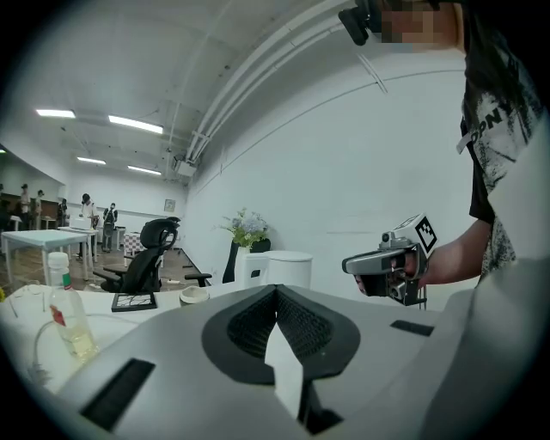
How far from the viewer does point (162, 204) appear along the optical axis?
14.331ft

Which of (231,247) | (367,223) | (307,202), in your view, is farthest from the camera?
(231,247)

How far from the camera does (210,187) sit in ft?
8.439

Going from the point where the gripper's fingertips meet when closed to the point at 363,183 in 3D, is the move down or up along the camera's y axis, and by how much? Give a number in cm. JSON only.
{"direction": "up", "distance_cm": 27.6}

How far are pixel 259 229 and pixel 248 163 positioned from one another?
134.5cm

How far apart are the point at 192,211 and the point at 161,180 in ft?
8.782

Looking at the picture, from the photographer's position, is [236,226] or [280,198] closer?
[236,226]

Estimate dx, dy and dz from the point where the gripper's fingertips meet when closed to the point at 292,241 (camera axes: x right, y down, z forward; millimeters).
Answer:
(129, 99, 875)

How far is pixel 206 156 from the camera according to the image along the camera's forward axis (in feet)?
11.010

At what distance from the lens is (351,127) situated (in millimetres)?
713

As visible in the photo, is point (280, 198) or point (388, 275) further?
point (280, 198)

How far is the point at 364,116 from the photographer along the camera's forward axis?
63.9cm

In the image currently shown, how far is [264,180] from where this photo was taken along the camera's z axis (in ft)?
4.298

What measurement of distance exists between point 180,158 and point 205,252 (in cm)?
286.6

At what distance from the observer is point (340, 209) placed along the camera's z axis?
751 millimetres

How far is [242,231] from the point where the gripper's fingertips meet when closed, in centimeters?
39.2

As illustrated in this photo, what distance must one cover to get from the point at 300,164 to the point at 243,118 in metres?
1.866

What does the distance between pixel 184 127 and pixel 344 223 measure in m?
4.140

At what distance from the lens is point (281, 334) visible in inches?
11.50

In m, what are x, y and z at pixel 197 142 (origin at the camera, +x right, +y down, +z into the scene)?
(-1.839, -1.881, 2.532)

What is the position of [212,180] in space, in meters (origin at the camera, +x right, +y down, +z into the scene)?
(-1.337, -0.892, 2.574)

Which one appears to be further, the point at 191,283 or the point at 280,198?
the point at 191,283

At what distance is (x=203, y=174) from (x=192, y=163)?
1.944 feet

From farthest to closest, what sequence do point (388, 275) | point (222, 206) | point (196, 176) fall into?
point (196, 176) → point (222, 206) → point (388, 275)

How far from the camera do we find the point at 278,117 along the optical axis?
128.2 centimetres

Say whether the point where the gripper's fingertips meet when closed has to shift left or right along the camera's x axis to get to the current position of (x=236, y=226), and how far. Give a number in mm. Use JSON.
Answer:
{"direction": "left", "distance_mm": 158}

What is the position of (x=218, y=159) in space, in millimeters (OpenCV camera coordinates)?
(-1188, -1316, 2477)
